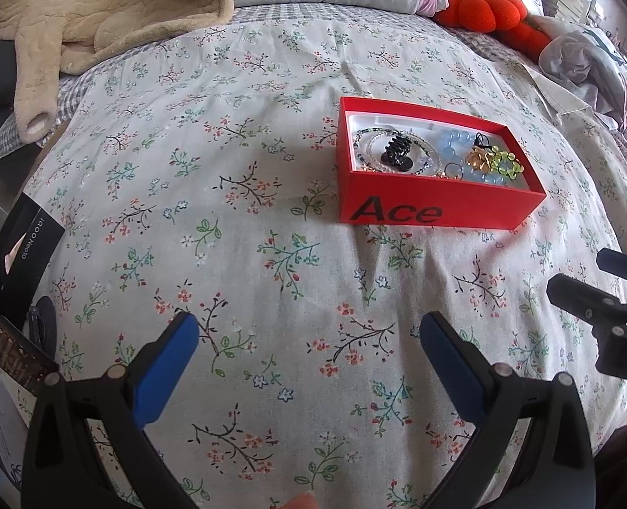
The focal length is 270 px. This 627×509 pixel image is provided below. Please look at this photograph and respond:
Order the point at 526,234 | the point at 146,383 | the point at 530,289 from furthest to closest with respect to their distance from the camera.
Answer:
the point at 526,234
the point at 530,289
the point at 146,383

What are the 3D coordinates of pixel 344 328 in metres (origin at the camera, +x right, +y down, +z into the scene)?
(0.021, 0.050, 0.173)

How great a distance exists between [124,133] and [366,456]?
416 mm

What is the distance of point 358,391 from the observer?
151 mm

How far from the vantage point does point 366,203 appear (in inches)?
7.07

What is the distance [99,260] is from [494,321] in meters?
0.335

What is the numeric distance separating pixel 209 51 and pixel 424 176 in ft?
1.410

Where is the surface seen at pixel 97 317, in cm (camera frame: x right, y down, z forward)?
(-17.6, 5.5, 15.9)

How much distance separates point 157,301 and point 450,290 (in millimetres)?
217

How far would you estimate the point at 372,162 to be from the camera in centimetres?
18.6

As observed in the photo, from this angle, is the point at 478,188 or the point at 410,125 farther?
the point at 410,125

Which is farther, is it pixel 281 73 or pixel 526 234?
pixel 281 73

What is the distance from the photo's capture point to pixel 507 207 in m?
0.173

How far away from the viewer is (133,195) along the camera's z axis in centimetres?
21.3

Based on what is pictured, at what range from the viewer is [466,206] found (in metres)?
0.175

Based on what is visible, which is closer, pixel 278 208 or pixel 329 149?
pixel 278 208

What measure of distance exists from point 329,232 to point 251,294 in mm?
75

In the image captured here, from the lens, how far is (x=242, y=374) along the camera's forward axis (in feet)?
0.505

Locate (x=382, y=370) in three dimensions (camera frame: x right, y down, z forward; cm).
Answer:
(4.6, 7.6, 15.8)

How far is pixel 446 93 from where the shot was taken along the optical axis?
300mm

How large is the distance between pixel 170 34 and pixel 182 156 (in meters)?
0.360

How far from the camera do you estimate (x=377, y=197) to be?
0.567 ft

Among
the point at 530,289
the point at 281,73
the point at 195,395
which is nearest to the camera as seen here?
the point at 195,395
